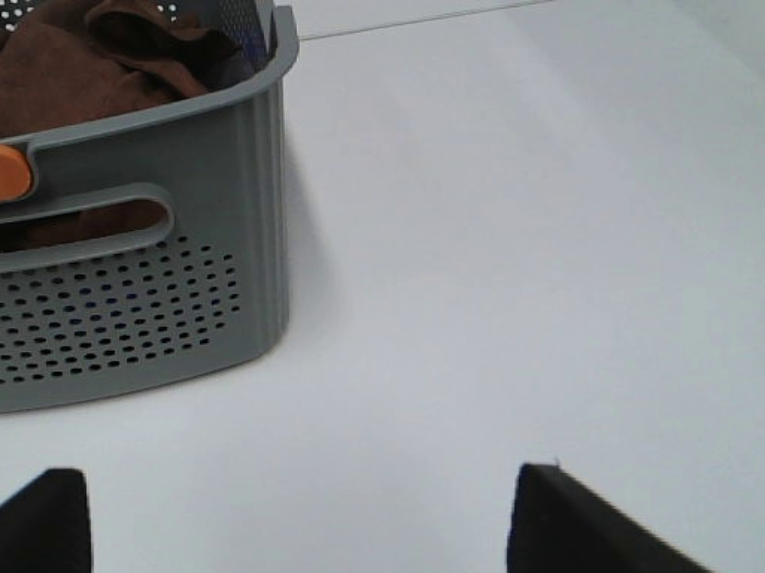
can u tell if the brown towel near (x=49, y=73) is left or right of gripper Left.
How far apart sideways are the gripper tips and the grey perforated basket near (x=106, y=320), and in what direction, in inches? Left: 3.7 inches.
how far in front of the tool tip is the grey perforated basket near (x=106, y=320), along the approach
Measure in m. 0.253 metres.
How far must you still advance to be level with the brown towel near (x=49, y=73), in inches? 13.9 inches.
